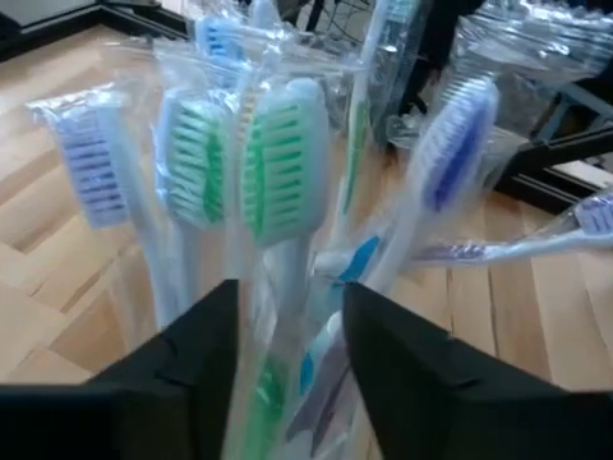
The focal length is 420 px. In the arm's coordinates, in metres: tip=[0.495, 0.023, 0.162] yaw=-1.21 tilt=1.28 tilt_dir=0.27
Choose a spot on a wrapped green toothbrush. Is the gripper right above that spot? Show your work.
Wrapped green toothbrush: at (284, 166)
Where the gripper would land: (293, 305)
Error right in the image: about -0.014 m
Error up in the image: about 0.004 m
Image right, in the arm's axes = (cos(yaw), sin(yaw)) = (cos(-1.21), sin(-1.21)) = (0.353, -0.936)
Image up, in the arm's axes = (-sin(yaw), cos(yaw)) = (0.936, 0.353)
Move = error right * image right + error up * image up = -0.014 * (0.353, -0.936) + 0.004 * (0.936, 0.353) = (-0.001, 0.015) m
Target = tip + move = (0.495, 0.023) + (-0.001, 0.015) = (0.494, 0.038) m
Distance to move = sqrt((-0.001)^2 + 0.015^2) = 0.015 m
Lined up (within 0.02 m)? 0.015 < 0.02, so yes
